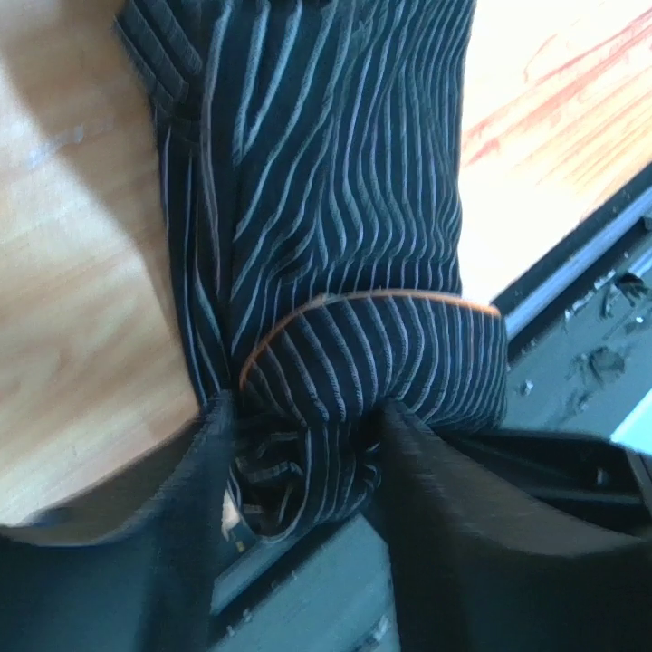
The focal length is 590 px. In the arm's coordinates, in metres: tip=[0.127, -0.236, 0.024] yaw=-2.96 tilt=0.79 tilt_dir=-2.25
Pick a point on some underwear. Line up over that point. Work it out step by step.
Underwear: at (333, 204)
Going straight down, the gripper lands at: (263, 377)
Gap right in the picture ≈ 0.008 m
Gap up in the picture ≈ 0.050 m
Picture right, in the arm's axes = (cos(yaw), sin(yaw)) = (cos(-2.96), sin(-2.96)) = (-0.984, -0.181)
Picture up, in the arm's axes = (-sin(yaw), cos(yaw)) = (0.181, -0.984)
Move = gap right · picture right + gap up · picture up = 0.008 · (-0.984, -0.181) + 0.050 · (0.181, -0.984) = (0.001, -0.051) m
Target = tip + move = (0.127, -0.236) + (0.001, -0.051) = (0.128, -0.287) m
Distance to move = √(0.001² + (-0.051)²) = 0.051 m
Lined up already (within 0.02 m)? 0.051 ≥ 0.02, so no
